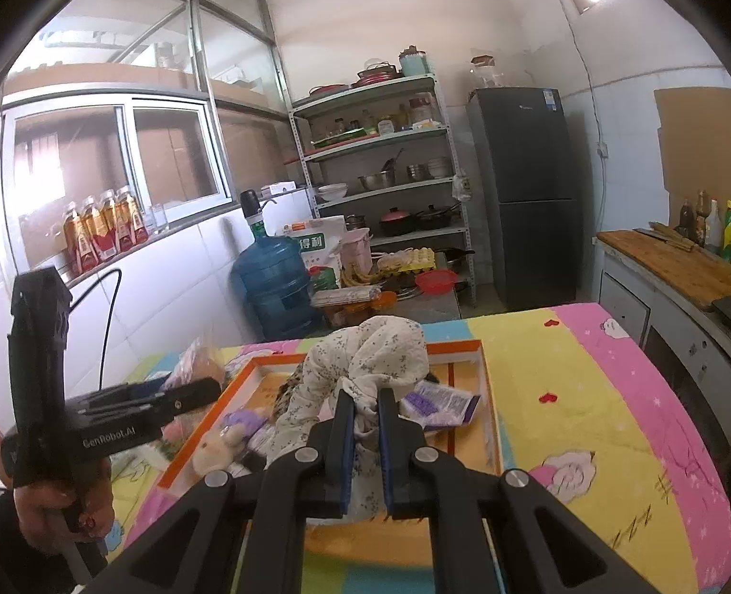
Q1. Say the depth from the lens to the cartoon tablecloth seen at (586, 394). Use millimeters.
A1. roughly 214 mm

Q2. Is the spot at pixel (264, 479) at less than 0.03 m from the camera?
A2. no

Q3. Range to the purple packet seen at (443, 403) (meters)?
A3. roughly 0.239 m

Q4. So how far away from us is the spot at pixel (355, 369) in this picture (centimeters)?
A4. roughly 11.9 cm

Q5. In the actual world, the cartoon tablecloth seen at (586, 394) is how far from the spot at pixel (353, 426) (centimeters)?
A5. roughly 25.5 cm

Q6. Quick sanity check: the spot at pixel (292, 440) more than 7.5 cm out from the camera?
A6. yes

